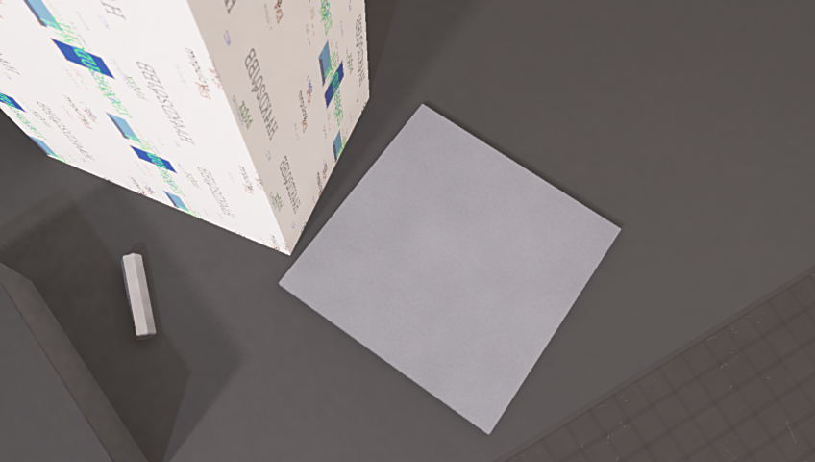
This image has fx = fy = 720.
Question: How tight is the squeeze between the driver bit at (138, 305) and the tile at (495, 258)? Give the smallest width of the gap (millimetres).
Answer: 46

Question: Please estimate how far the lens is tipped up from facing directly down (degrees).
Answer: 20

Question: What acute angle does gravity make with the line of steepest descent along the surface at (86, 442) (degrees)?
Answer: 90

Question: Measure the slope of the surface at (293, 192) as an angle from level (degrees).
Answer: 90

